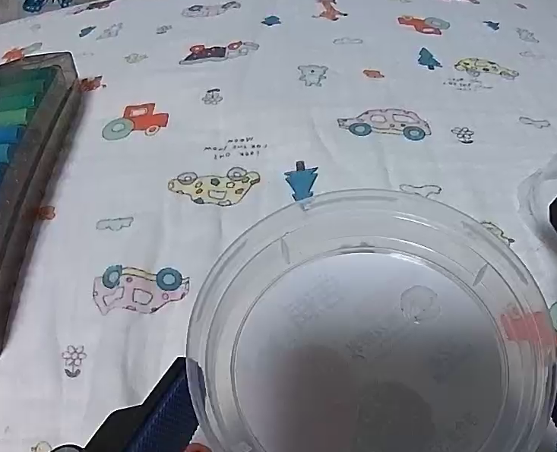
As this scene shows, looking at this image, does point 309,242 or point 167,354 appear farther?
point 167,354

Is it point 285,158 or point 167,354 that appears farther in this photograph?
point 285,158

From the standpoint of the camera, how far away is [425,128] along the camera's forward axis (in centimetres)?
26.9

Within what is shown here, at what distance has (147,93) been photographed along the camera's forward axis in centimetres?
30.8

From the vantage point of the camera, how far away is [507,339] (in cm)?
11.2

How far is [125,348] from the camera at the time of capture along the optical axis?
19.2 cm

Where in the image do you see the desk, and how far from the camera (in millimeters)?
(375, 61), 319 millimeters

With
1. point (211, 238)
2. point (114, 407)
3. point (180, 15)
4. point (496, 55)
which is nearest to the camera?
point (114, 407)

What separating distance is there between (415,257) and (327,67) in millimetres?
223

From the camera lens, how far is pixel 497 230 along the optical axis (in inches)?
8.44

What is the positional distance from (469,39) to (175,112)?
0.797 ft

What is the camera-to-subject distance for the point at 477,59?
323 mm

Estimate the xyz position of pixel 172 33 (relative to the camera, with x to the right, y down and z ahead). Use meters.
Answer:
(-0.094, -0.158, 0.363)

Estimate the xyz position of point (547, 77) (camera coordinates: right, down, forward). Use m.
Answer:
(0.206, -0.121, 0.310)

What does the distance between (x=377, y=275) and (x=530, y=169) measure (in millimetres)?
172

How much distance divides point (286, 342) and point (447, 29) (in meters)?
0.338

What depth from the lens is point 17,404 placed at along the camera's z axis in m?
0.176

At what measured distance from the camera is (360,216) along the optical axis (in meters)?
0.134
